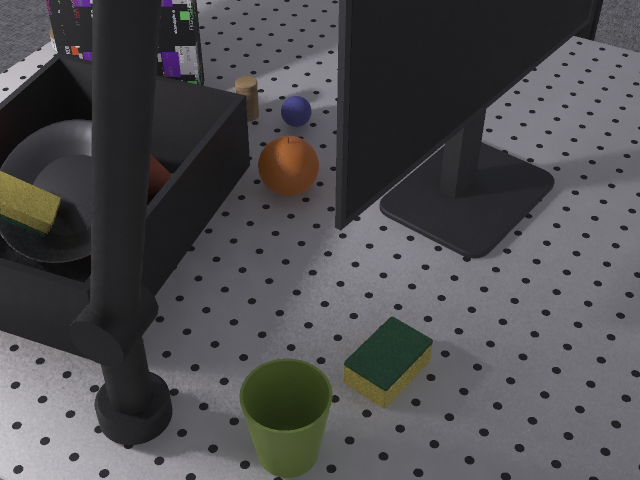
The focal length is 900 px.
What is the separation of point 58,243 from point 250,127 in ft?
1.236

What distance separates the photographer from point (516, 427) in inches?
38.01

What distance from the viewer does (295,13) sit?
163.5 centimetres

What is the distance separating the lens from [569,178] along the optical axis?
4.205 ft

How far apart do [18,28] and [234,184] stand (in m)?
2.455

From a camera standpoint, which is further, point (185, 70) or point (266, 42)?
point (266, 42)

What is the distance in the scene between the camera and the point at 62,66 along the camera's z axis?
130.1 centimetres

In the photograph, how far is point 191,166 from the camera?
111.5 cm

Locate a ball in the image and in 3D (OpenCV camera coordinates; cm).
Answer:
(296, 111), at (-3.5, -19.2, 134.0)

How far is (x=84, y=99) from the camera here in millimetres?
1328

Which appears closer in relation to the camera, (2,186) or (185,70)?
(2,186)

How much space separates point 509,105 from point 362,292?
1.574ft

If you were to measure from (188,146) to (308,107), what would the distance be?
19.0 cm

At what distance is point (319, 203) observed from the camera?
1.240 metres

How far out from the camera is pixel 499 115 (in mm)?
1397

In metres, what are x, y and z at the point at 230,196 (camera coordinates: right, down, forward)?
(-0.125, -0.061, 1.251)

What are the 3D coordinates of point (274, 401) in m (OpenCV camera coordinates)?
(-0.047, 0.169, 0.936)

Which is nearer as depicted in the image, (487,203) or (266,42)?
(487,203)

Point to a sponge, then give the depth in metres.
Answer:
[387,361], 0.984 metres
